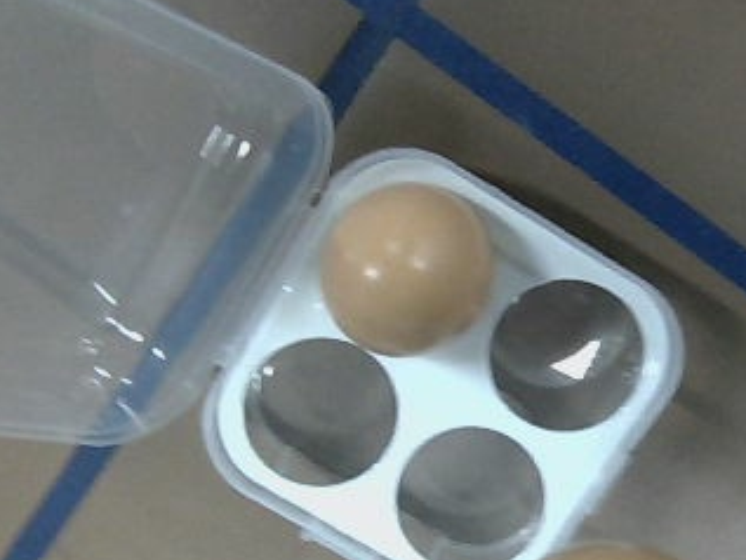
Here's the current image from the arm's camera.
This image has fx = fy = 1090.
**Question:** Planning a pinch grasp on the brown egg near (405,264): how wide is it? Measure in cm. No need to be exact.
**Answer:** 4 centimeters

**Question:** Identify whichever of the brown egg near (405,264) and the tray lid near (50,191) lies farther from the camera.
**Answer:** the tray lid

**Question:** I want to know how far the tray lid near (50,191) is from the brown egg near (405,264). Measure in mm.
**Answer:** 117 millimeters

